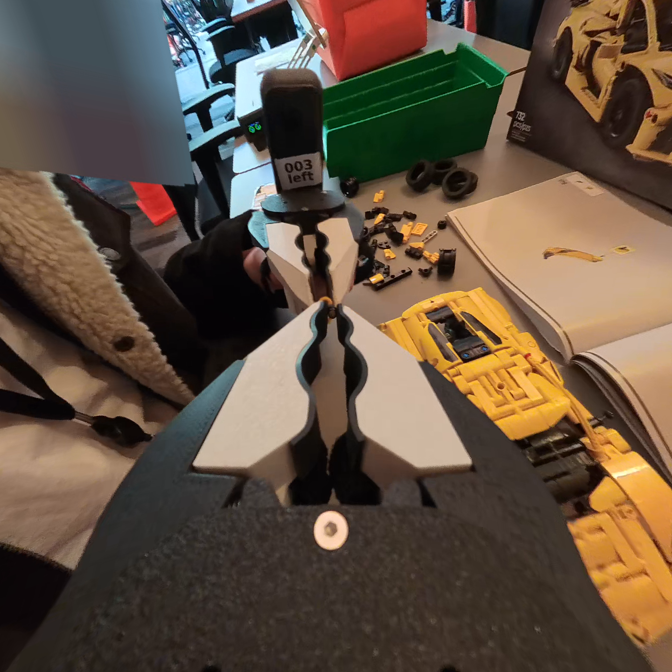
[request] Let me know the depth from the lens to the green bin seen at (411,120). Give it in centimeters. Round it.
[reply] I'd estimate 45 centimeters.
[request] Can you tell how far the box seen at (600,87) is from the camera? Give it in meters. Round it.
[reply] 0.35 meters, roughly.
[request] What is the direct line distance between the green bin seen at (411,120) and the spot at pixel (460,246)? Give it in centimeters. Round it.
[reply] Roughly 23 centimeters in a straight line.
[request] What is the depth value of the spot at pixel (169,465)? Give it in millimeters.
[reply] Around 64 millimeters.
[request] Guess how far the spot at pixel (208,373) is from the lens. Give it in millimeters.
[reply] Looks like 343 millimeters.
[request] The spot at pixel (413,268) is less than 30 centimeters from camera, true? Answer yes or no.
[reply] No.
